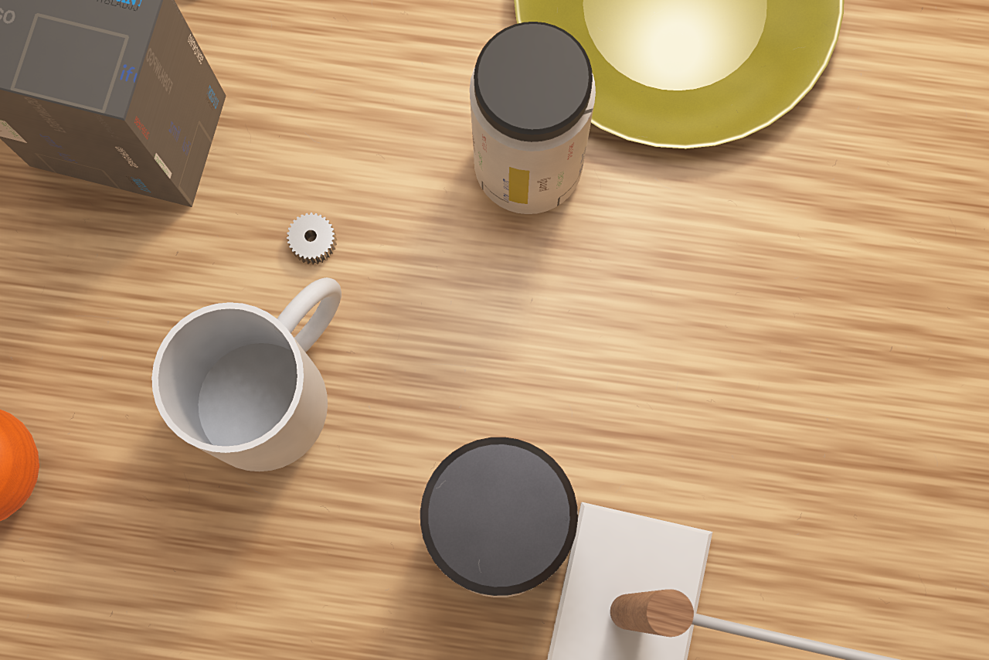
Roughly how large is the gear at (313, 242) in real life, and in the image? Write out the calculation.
Real span ≈ 2.7 cm
Opposite edges: (301, 216), (322, 260)
Span in the image = √((322 - 301)² + (260 - 216)²) = 49 px
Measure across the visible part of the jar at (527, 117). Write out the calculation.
Real span ≈ 5.8 cm
Opposite edges: (471, 121), (592, 113)
Span in the image = √((592 - 471)² + (121 - 113)²) = 121 px
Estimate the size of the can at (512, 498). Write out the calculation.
Real span ≈ 7.3 cm
Opposite edges: (450, 577), (548, 454)
Span in the image = √((548 - 450)² + (577 - 454)²) = 157 px
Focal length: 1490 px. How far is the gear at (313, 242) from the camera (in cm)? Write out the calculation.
Depth = focal length · real span / span in the image = 1490 · 2.7 / 49 = 82.1 cm
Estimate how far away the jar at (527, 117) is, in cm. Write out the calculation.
Depth = focal length · real span / span in the image = 1490 · 5.8 / 121 = 71.4 cm
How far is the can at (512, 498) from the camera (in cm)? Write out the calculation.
Depth = focal length · real span / span in the image = 1490 · 7.3 / 157 = 69.3 cm
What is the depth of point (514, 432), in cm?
80.9
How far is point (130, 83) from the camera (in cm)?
68.7
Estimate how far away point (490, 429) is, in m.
0.81
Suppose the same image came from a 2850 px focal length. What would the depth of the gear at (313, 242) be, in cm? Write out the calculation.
Depth = focal length · real span / span in the image = 2850 · 2.7 / 49 = 157.0 cm
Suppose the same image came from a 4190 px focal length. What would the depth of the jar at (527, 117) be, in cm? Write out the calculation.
Depth = focal length · real span / span in the image = 4190 · 5.8 / 121 = 200.8 cm
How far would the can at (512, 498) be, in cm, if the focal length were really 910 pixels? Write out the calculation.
Depth = focal length · real span / span in the image = 910 · 7.3 / 157 = 42.3 cm
